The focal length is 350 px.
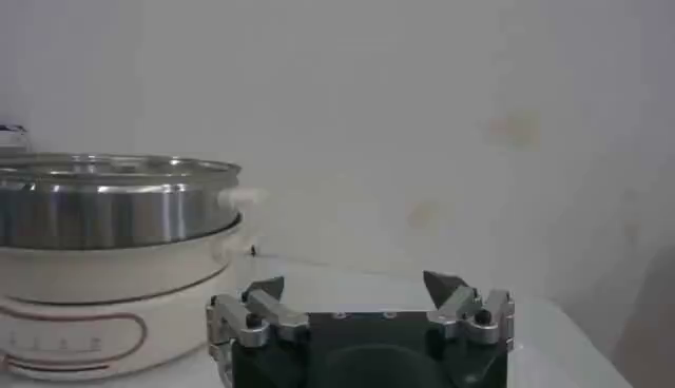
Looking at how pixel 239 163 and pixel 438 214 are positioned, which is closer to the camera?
pixel 438 214

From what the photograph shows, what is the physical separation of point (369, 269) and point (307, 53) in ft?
1.516

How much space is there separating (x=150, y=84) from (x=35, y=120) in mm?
349

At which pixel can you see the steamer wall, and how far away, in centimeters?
(111, 212), 33.9 centimeters

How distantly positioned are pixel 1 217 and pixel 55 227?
0.049 m

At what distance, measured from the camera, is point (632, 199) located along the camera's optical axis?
61.5 cm

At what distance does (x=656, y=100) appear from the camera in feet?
1.907

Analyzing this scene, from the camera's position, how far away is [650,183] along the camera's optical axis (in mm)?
605

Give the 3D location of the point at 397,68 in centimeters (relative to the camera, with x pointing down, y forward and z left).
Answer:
(-25.1, 65.6, -10.9)

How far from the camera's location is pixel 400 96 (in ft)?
2.179

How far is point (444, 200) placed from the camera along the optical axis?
679mm

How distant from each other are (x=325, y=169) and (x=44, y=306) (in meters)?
0.494

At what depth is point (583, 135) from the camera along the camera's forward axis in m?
0.612

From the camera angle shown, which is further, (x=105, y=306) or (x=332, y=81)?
(x=332, y=81)

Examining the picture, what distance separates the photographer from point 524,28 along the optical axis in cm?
60.0

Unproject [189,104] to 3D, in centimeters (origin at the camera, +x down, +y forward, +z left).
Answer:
(-21.2, 77.1, 33.9)

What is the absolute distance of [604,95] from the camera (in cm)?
59.4

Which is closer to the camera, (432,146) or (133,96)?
(432,146)
